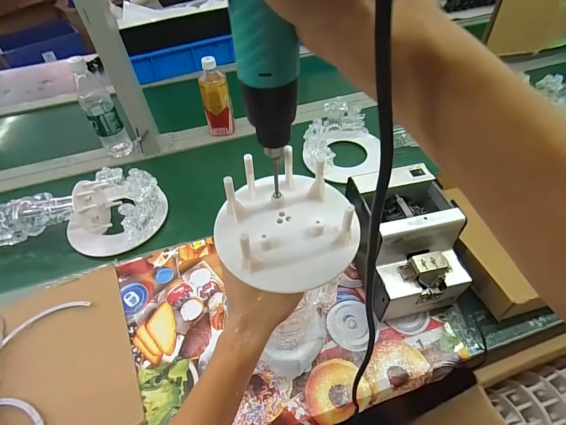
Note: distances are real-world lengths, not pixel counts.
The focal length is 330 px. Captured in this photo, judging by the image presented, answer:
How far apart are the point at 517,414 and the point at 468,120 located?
657mm

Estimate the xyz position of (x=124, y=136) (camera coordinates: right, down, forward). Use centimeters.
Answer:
(-38.7, -18.5, 79.6)

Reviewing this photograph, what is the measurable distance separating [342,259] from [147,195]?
0.493 m

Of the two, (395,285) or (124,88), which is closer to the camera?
(395,285)

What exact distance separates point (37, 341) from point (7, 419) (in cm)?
10.1

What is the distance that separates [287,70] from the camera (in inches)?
6.49

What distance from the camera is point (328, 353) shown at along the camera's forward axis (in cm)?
47.0

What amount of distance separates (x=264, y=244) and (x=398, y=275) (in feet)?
0.981

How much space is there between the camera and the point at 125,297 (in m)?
0.544

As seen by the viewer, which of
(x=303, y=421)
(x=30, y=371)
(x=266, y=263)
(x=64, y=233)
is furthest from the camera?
(x=64, y=233)

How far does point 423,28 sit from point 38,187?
0.931 meters

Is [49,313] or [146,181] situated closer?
[49,313]

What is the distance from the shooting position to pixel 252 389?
443mm

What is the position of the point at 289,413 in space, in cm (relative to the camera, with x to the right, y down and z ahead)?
(0.8, 26.0, 42.2)

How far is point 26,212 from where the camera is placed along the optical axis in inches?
24.63

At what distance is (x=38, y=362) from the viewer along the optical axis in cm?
47.1

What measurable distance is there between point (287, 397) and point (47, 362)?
13.81 inches

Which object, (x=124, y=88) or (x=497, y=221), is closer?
(x=497, y=221)

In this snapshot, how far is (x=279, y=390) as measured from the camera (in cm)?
44.0

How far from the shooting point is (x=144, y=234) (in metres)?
0.622

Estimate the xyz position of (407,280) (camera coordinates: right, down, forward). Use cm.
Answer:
(17.4, 9.5, 45.6)

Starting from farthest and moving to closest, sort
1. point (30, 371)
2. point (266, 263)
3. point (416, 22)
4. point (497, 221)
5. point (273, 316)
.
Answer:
point (30, 371)
point (273, 316)
point (266, 263)
point (497, 221)
point (416, 22)

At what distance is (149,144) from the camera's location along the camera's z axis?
768 mm
